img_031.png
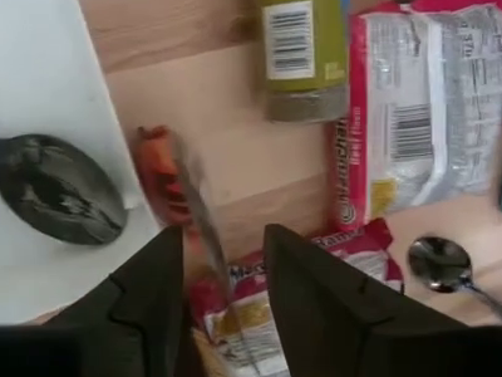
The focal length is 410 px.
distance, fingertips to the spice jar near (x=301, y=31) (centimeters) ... 11.8
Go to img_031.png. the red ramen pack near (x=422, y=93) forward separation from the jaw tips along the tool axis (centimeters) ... 12.2
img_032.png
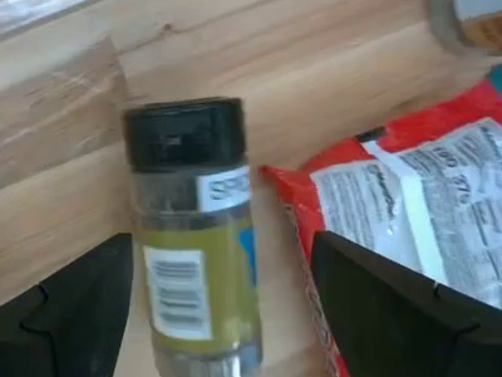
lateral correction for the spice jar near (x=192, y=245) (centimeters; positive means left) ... 1.0
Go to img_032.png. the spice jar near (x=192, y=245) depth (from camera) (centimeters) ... 12.8
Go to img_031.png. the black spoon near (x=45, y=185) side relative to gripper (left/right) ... left
